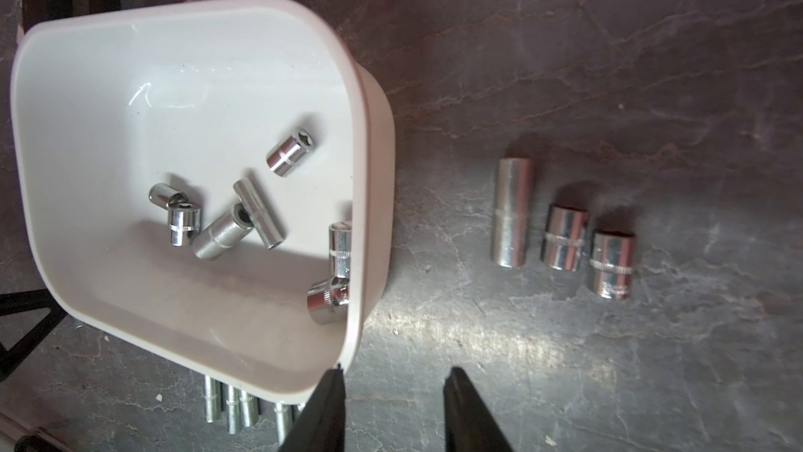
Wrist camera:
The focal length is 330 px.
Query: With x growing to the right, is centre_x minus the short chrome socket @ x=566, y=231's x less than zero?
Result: Yes.
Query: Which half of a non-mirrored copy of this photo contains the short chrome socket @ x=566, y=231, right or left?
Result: Right.
